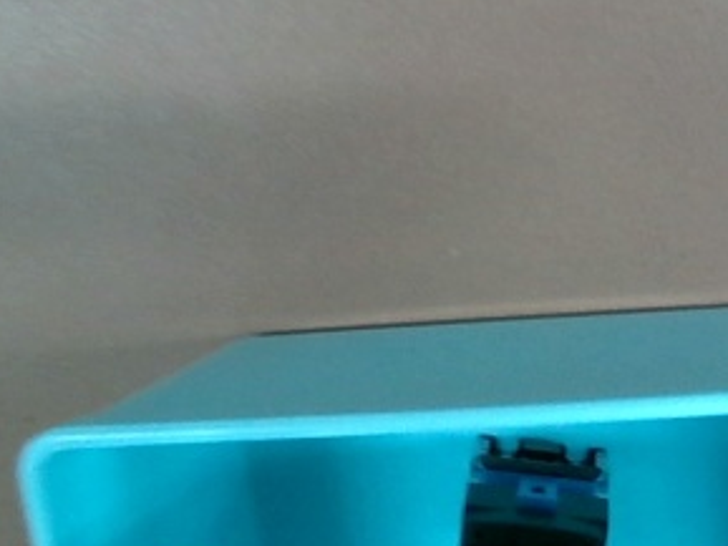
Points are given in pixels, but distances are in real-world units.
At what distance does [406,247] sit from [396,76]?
3.8cm

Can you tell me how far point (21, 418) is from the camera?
25.1 cm

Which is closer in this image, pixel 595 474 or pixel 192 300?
pixel 595 474

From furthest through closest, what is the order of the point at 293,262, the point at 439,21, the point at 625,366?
1. the point at 293,262
2. the point at 439,21
3. the point at 625,366

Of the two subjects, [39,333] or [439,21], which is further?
[39,333]

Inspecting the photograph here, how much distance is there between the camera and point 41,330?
244 mm

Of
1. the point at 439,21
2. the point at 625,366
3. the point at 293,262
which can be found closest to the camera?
the point at 625,366

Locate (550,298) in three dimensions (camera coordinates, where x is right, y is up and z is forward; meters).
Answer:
(0.042, -0.006, 0.216)

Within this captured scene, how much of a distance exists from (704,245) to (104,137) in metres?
0.136

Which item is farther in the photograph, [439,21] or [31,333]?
[31,333]

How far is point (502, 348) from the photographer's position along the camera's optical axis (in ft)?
0.648

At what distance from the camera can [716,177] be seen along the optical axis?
0.201m

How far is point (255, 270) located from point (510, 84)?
0.072 meters

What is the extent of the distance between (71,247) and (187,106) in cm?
4.4

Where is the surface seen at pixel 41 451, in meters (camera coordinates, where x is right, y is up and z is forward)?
(-0.053, -0.029, 0.174)

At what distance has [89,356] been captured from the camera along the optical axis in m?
0.243

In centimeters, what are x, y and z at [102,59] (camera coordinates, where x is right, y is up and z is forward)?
(-5.7, 4.7, 22.4)

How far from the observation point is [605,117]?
0.204 m

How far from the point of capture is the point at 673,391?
0.156 m

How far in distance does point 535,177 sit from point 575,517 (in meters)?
0.072

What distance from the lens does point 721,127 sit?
0.199m

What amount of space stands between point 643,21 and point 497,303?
0.228 ft

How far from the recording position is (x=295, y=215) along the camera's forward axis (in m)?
0.224
